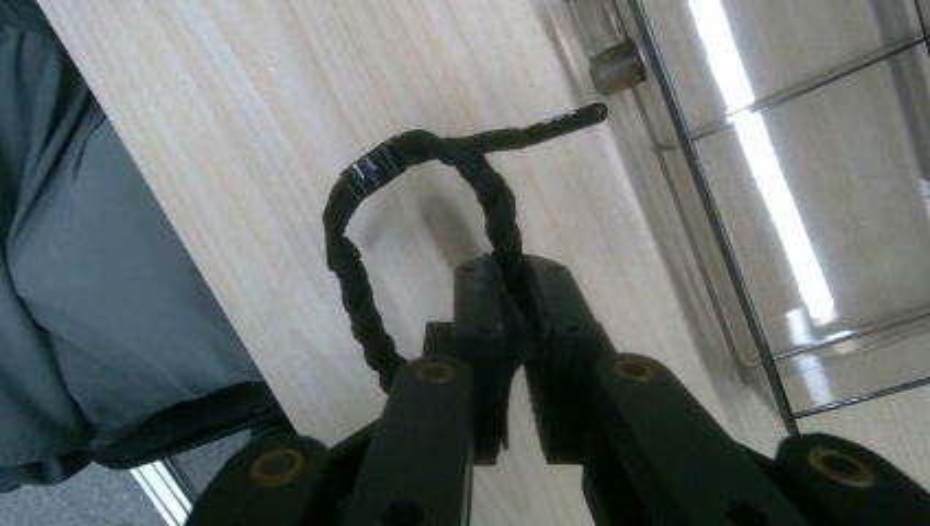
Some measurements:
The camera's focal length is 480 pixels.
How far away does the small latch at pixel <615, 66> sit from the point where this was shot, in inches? About 4.3 in.
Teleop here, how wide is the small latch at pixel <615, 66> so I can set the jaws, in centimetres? I'd estimate 1.2 cm.
